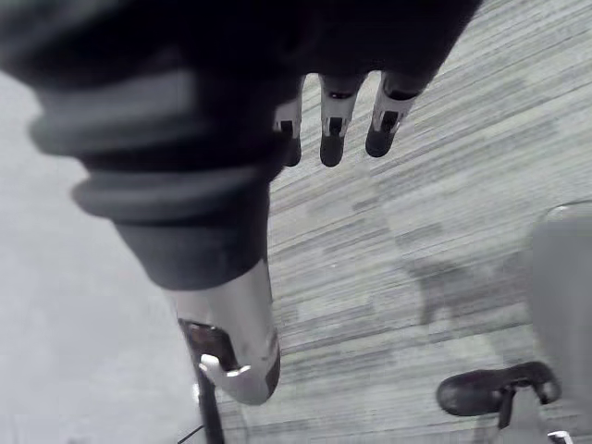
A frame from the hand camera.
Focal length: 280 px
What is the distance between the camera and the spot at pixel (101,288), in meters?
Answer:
0.556 meters.
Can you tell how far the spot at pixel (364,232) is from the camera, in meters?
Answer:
Depth: 0.577 meters.
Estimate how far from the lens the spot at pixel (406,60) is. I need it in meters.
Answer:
It's about 0.075 meters away.
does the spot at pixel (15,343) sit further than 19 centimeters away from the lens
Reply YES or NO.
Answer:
YES
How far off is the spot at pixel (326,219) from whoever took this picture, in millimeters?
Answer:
614 millimeters.
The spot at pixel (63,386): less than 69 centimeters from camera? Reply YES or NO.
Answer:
YES
